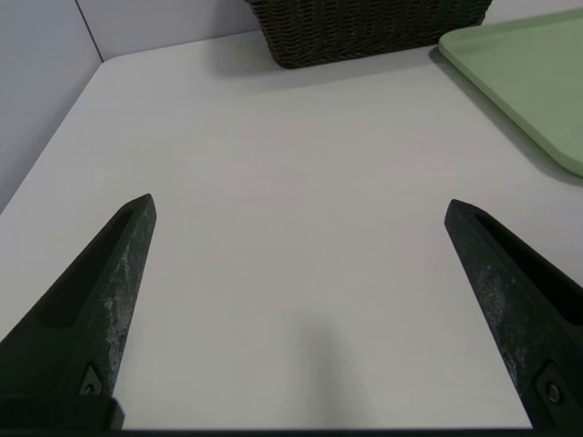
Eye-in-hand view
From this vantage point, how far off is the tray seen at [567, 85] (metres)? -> 0.350m
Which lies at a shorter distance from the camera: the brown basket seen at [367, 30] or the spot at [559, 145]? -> the spot at [559, 145]
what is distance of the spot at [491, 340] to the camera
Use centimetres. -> 19.4cm
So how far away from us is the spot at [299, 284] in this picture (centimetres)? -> 23.1cm
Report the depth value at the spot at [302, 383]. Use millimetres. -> 188mm
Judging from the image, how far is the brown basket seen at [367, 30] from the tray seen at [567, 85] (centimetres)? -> 19.6cm
